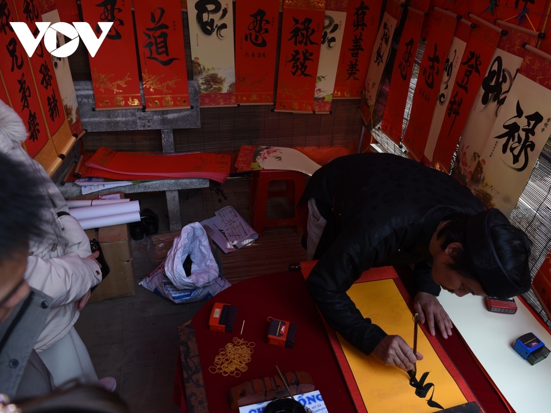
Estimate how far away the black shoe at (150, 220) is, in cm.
403.5
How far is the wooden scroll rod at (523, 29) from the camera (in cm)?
213.1
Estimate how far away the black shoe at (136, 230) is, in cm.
394.6
